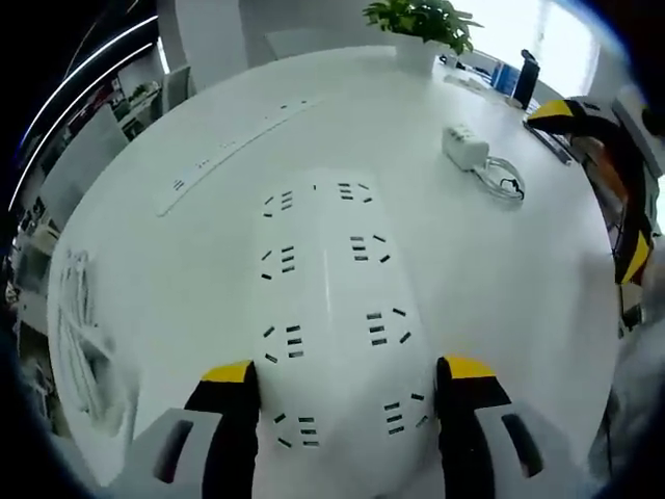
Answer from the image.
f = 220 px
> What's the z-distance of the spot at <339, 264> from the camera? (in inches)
4.7
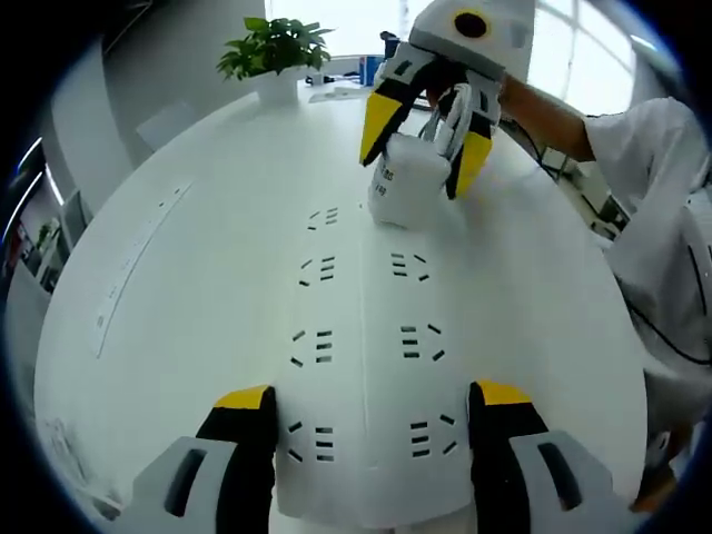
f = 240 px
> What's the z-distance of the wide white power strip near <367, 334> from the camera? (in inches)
4.1
